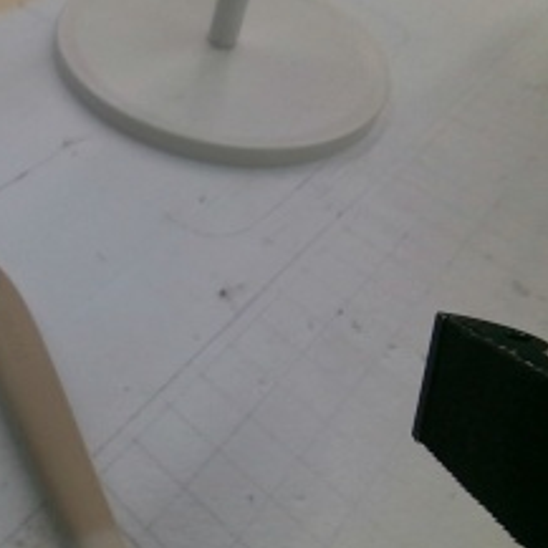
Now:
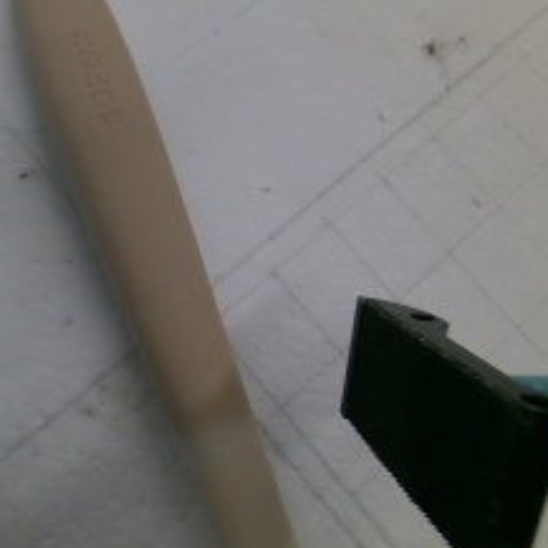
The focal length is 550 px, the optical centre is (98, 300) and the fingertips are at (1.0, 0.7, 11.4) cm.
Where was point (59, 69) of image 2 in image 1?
out of view
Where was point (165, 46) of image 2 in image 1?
[59, 309]
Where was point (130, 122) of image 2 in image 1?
[36, 358]
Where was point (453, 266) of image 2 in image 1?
[252, 423]
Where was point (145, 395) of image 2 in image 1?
[55, 528]
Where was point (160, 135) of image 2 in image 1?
[55, 364]
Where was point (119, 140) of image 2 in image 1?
[30, 369]
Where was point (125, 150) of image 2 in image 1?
[33, 375]
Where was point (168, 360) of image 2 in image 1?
[66, 501]
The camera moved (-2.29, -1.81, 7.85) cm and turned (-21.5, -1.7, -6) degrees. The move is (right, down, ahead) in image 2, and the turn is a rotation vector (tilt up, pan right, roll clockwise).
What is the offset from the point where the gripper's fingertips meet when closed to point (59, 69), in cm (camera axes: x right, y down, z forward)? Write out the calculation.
Same point in image 1: out of view, so can't triangulate
Depth by eye: about 12.6 cm
Right of the camera = (x - centre x) * depth / focal length = (59 - 98) * 12.6 / 550 = -0.9 cm
Down from the camera = (y - centre y) * depth / focal length = (69 - 300) * 12.6 / 550 = -5.3 cm
Offset = (right, down, depth) - fingertips = (-0.9, -5.3, 12.6) - (1.0, 0.7, 11.4) = (-1.9, -6.0, 1.2) cm
Would closing now pinch that exact spot? no
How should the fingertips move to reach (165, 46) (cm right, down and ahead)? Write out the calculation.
Same point in image 1: (59, 309)
Lens distortion: small
With the camera's turn undone = (59, 309) rotated by (21.5, 1.7, 6) degrees = (84, 91)
Shift in x = 84 - 165 = -81 px
Pixels from centre = 84 - 98 = -14 px
Depth = (focal length * move right - pixels from centre * move ahead) / shift = (550 * (-2.29) - (-14) * 7.85) / (-81) = (-1259.5 - (-109.9)) / (-81) = -1149.6 / (-81) = 14.2 cm
Right of the camera = (x - centre x) * depth / focal length = (165 - 98) * 14.2 / 550 = 1.7 cm
Down from the camera = (y - centre y) * depth / focal length = (46 - 300) * 14.2 / 550 = -6.6 cm
Offset = (right, down, depth) - fingertips = (1.7, -6.6, 14.2) - (1.0, 0.7, 11.4) = (0.7, -7.3, 2.8) cm
Would closing now pinch that exact spot? no
